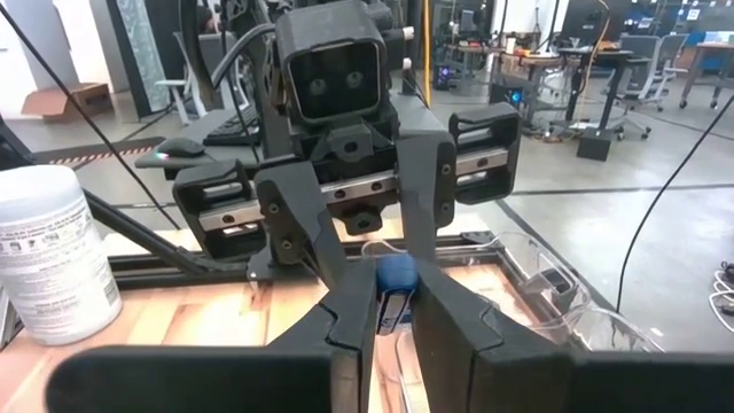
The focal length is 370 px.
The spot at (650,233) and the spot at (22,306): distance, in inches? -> 125.3 inches
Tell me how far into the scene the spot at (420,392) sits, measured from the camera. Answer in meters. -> 0.427 meters
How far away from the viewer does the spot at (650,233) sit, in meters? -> 2.538 meters
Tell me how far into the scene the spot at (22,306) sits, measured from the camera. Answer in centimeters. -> 44.7 centimeters
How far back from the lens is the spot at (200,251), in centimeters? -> 64.0 centimeters
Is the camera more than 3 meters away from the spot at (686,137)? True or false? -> true
